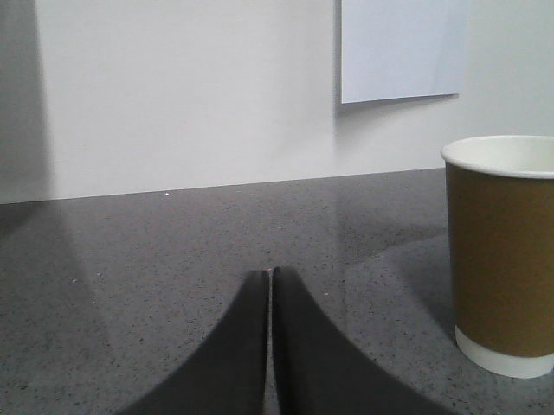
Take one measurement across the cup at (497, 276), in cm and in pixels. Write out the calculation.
Physical size: about 14.6 cm
Edge pixels: (497, 136), (497, 373)
Size in pixels = 373 - 136 = 237 px
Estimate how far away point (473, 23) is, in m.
0.60
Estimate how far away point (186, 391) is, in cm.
6.4
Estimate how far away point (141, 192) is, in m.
0.66
